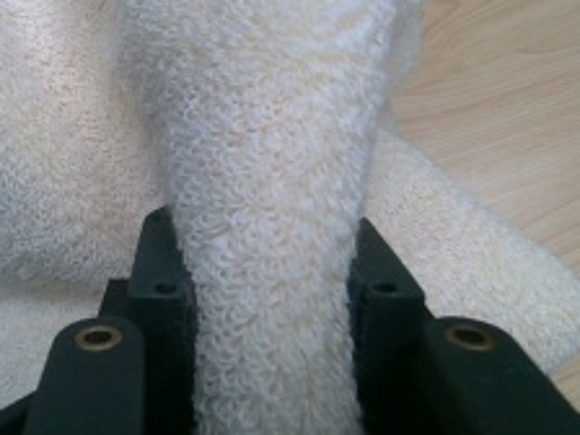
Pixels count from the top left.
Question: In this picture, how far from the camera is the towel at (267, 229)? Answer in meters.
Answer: 0.084 meters

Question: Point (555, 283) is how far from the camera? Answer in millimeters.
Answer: 103 millimeters

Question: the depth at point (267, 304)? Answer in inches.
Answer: 3.2 inches

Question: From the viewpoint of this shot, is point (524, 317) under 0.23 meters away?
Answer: Yes

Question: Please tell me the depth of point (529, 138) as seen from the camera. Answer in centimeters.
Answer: 36.0 centimeters

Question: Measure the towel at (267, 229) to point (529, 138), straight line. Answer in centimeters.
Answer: 31.5 centimeters

